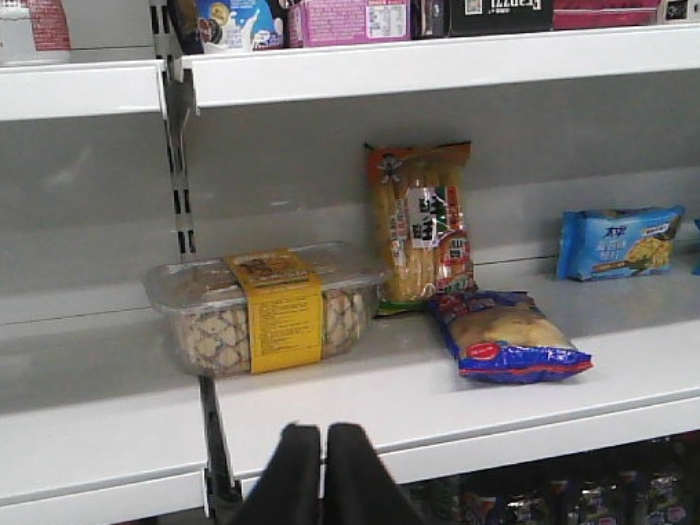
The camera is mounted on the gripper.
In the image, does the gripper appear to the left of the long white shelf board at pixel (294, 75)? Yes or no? no
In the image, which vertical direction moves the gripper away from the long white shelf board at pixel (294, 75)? down
